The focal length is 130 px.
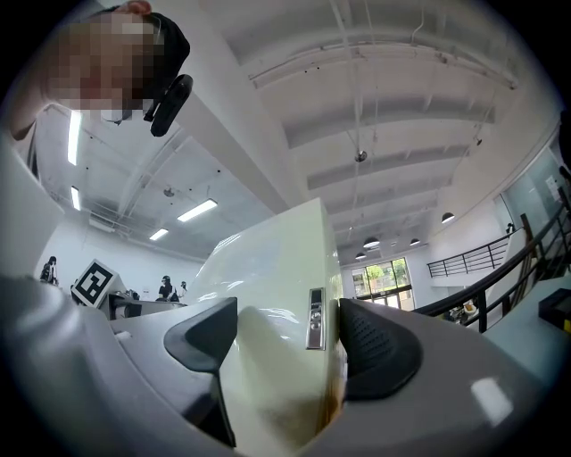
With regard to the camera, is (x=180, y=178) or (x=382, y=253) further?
(x=382, y=253)

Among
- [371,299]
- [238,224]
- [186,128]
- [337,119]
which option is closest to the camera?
[186,128]

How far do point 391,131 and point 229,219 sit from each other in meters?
4.95

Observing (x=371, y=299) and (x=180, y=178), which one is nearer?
(x=180, y=178)

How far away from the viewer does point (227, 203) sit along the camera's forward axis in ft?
11.92

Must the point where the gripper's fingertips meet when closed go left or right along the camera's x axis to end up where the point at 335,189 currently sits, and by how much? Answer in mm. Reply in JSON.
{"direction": "right", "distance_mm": 1384}

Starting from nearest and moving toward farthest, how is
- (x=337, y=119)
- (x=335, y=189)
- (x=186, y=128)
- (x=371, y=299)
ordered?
(x=186, y=128)
(x=337, y=119)
(x=335, y=189)
(x=371, y=299)

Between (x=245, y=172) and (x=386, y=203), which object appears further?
(x=386, y=203)

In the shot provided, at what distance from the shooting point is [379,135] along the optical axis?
202.1 cm

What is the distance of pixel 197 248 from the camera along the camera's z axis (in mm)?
5628

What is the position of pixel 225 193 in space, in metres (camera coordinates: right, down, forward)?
(-1.534, -0.976, 3.225)

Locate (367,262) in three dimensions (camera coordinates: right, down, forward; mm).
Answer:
(4149, 1597, 6161)

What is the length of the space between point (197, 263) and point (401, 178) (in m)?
8.59

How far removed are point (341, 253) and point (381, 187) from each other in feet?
13.82

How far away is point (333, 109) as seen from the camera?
162.0cm

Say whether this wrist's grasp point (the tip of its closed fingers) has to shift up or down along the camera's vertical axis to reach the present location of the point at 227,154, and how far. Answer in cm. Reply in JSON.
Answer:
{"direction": "up", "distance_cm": 58.6}

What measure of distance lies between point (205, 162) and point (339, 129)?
8.466 feet

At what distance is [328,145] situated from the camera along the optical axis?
2.30 meters

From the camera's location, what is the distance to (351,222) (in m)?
4.76

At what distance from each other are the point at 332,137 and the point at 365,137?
670mm

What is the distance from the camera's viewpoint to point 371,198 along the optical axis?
12.666ft

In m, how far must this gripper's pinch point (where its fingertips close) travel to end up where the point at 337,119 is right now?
2.69

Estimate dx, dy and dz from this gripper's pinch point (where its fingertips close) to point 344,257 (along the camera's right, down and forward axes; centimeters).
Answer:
(314.0, 132.4, 660.9)

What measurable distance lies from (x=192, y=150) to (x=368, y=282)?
826.6cm

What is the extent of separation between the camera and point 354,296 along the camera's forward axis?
20.052ft

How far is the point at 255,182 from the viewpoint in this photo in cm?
111.9

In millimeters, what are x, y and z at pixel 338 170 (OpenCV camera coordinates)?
(1279, -1474, 2960)
